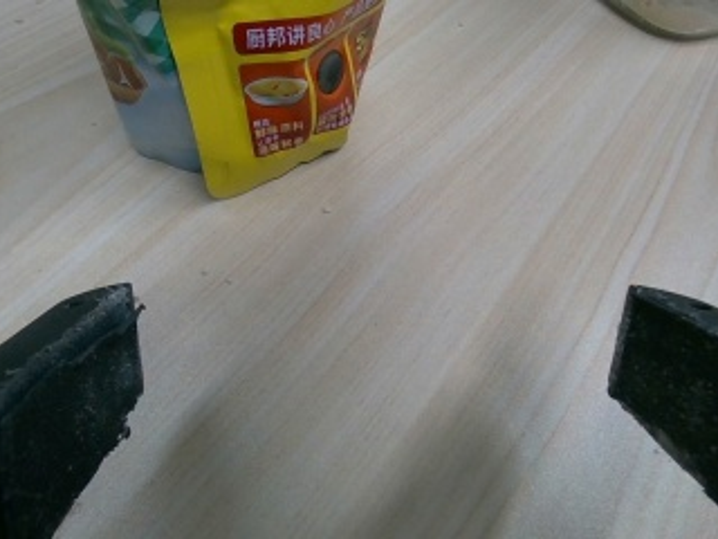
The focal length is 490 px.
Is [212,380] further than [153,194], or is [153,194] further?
[153,194]

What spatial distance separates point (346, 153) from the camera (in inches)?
6.10

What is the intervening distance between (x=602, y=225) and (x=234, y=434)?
122mm

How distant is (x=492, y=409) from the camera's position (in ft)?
0.39

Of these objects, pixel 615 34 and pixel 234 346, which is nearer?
pixel 234 346

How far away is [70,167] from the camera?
0.459 ft

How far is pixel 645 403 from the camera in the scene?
7.8 cm

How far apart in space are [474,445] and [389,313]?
38mm

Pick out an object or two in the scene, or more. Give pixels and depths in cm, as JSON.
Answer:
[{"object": "pouch", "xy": [250, 77], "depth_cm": 11.3}]

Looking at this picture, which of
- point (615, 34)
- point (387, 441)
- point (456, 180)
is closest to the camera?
point (387, 441)

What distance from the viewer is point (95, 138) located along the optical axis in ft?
0.48

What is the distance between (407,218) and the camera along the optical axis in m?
0.14

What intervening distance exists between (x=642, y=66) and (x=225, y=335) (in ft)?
0.62

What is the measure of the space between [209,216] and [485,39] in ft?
0.43

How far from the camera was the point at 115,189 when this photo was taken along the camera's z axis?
138mm

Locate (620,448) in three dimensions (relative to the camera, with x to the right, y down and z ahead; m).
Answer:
(0.062, 0.042, 0.118)

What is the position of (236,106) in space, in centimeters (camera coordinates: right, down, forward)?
(-3.0, -4.0, 11.6)

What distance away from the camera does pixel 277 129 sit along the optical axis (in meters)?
0.13
